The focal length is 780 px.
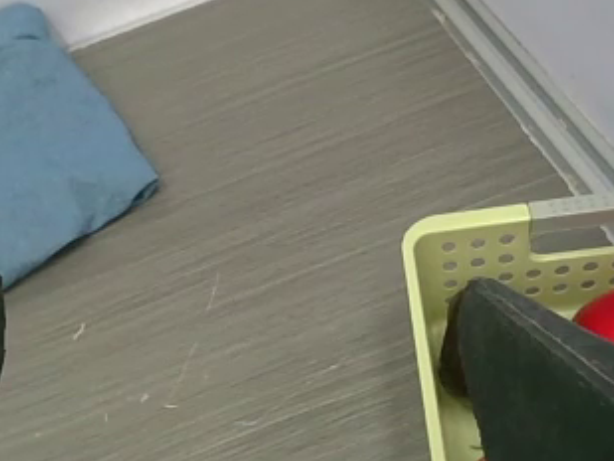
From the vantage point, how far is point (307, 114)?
59.2cm

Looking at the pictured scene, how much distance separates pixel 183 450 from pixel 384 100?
0.293m

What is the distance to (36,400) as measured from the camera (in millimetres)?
476

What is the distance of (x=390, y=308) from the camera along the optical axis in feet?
1.567

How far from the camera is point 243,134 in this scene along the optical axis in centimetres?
59.1

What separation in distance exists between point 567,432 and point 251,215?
442mm

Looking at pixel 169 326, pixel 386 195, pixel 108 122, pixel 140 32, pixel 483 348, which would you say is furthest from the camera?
pixel 140 32

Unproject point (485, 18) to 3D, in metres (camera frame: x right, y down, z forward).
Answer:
(0.143, -0.171, 0.637)

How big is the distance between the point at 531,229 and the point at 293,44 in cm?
31.5

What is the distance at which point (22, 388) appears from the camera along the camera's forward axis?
0.483 m

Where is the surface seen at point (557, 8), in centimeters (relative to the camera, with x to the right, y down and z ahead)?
(17.9, -16.0, 57.1)

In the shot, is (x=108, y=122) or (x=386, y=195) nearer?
(x=386, y=195)

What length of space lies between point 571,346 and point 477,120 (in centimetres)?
46.7

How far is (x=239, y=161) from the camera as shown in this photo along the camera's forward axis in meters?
0.574

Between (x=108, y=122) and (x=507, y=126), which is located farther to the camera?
(x=108, y=122)

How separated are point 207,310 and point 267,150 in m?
0.140

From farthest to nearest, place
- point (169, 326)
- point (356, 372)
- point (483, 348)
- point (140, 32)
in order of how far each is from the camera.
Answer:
point (140, 32), point (169, 326), point (356, 372), point (483, 348)

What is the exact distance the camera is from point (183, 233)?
0.539 metres

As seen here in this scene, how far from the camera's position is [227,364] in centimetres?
47.2

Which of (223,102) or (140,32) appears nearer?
(223,102)

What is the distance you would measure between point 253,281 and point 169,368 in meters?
0.077

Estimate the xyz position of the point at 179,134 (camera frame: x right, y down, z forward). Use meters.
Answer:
(-0.100, -0.076, 0.603)

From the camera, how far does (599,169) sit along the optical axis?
534 mm
